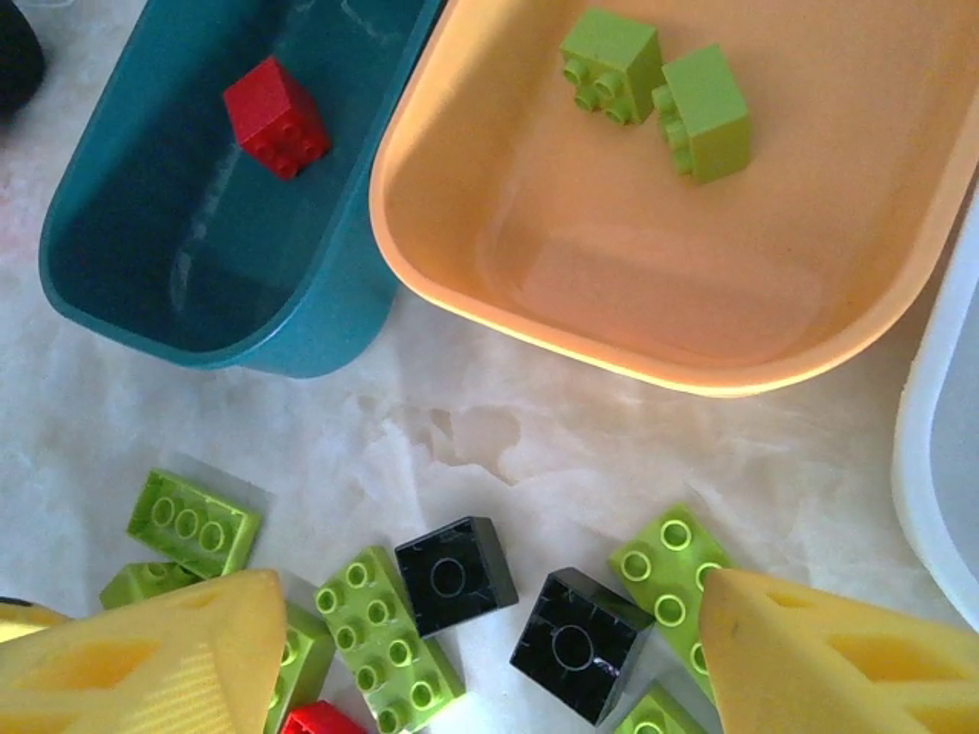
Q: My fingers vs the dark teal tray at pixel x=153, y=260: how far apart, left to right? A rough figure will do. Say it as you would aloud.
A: Left seventeen centimetres.
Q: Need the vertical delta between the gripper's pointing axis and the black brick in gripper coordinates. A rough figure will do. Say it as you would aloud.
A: Down eight centimetres.
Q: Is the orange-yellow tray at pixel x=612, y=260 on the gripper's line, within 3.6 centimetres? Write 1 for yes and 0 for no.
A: 0
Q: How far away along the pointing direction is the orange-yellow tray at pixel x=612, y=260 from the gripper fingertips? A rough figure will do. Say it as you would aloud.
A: Sixteen centimetres.
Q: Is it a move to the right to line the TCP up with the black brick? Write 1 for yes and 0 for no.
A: 1
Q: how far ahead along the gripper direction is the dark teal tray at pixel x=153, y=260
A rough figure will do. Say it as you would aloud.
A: Twenty-three centimetres.
